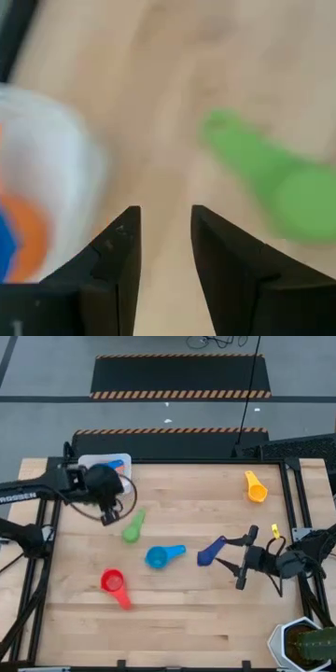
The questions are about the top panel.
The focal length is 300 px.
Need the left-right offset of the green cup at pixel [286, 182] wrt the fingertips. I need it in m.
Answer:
About 0.094 metres right, I think.
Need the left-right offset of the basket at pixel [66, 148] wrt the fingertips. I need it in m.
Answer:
About 0.078 metres left, I think.
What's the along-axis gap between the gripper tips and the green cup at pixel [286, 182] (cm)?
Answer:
Roughly 10.3 centimetres ahead of the tips.
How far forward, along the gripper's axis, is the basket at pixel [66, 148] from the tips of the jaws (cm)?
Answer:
Close to 17.5 centimetres.
